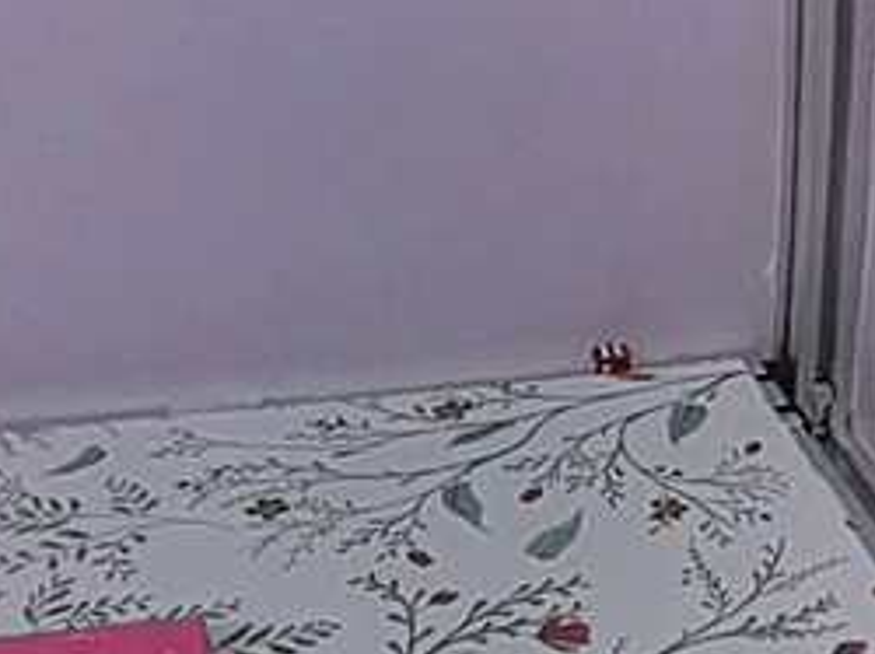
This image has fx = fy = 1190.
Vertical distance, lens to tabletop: 24 centimeters.
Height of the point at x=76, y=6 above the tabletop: 17 centimeters.
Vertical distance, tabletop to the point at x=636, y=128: 10 centimeters.
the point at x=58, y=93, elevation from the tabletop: 13 centimeters.
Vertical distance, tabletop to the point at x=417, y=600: 0 centimeters.
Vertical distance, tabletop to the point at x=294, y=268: 5 centimeters.
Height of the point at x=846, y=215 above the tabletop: 6 centimeters.
